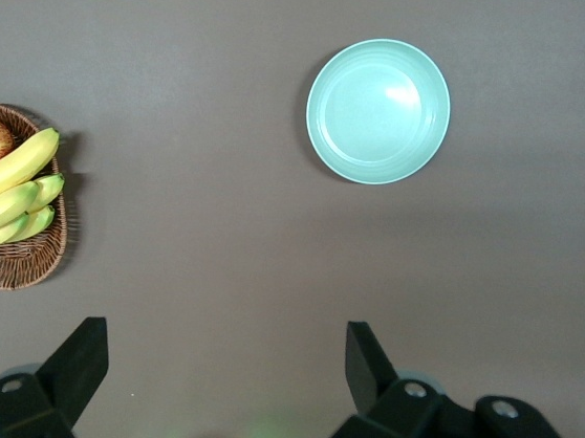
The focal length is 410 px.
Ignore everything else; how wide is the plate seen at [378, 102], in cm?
Just about 19.8 cm.

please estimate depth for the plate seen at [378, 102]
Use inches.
The depth is 22.7 in.

